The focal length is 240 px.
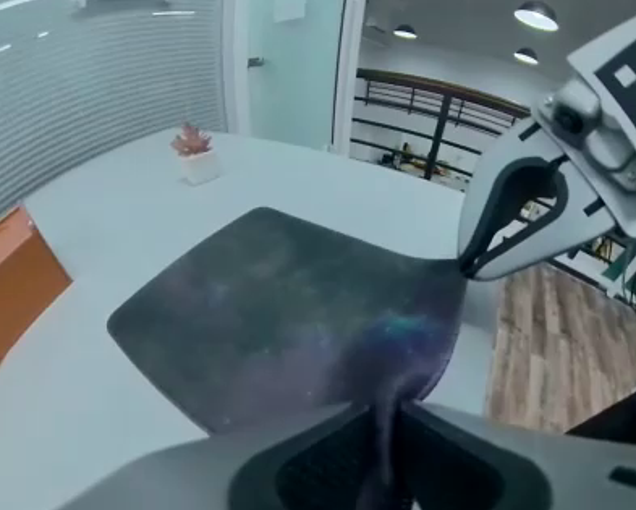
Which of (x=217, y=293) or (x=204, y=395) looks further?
(x=217, y=293)

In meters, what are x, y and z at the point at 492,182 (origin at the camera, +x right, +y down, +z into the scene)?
(0.114, -0.053, 0.135)

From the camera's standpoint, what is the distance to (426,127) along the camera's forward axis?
3.238 m

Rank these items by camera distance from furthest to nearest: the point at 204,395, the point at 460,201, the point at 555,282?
the point at 555,282
the point at 460,201
the point at 204,395

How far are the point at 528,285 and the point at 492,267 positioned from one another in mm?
1565

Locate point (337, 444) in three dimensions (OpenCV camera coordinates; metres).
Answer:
(0.003, 0.063, 0.069)

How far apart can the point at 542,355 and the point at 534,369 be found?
11.9cm

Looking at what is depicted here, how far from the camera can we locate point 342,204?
31.3 centimetres

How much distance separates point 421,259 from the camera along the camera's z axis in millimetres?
225

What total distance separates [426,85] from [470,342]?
1993 mm

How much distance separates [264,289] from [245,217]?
12.2 cm

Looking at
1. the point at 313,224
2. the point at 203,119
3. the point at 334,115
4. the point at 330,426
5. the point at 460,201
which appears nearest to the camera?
the point at 330,426

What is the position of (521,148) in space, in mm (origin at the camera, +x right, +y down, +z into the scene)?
(126, -75, 117)

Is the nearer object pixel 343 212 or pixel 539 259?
pixel 539 259

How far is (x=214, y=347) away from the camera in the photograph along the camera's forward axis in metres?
0.160

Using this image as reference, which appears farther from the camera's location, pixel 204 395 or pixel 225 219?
pixel 225 219

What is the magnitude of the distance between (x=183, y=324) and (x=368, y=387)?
14.0cm

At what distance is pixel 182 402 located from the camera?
0.131m

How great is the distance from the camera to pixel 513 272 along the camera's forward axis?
0.404ft

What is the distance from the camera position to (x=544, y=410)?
1.914 ft

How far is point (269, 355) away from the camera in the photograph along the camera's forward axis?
15.4cm

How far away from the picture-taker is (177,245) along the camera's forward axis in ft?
0.844

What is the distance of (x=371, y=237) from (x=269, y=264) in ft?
0.356
